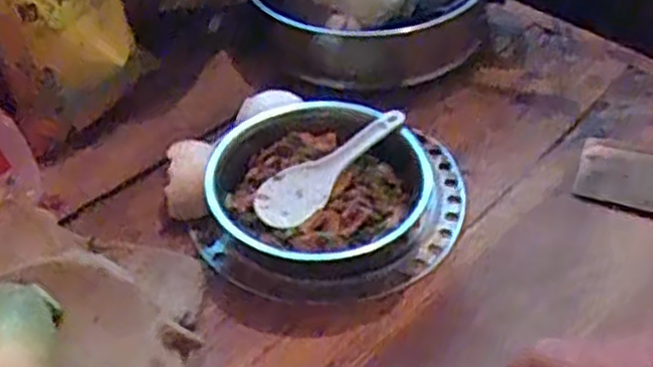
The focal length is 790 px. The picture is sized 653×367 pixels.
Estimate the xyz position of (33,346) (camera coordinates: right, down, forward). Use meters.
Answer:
(-0.201, 0.112, 0.541)

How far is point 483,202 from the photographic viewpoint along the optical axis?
2.699 feet

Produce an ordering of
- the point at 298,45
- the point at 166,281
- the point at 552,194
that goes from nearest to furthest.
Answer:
the point at 166,281, the point at 552,194, the point at 298,45

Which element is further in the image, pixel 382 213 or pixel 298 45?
pixel 298 45

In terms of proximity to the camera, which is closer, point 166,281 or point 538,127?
point 166,281

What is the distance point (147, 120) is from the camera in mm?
983

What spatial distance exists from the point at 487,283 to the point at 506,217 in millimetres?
81

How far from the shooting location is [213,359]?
2.280ft

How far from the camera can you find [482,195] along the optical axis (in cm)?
82.7

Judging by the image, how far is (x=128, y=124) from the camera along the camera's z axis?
98.5 cm

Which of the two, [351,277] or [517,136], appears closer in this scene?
[351,277]

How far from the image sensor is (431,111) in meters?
0.89

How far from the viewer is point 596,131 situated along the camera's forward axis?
87.2cm

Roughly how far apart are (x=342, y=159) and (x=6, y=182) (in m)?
0.35

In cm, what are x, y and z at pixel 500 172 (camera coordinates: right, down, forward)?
(18.7, -1.2, 84.7)

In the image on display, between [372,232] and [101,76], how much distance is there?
1.114 ft

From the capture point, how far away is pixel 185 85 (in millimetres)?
964

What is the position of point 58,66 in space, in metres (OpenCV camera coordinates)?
(-0.284, -0.124, 0.834)

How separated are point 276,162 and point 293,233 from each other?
0.10 metres

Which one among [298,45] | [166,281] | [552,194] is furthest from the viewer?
[298,45]

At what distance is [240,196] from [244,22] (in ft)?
0.77

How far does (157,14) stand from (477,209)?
0.43m

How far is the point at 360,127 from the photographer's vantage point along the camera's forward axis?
0.81 metres
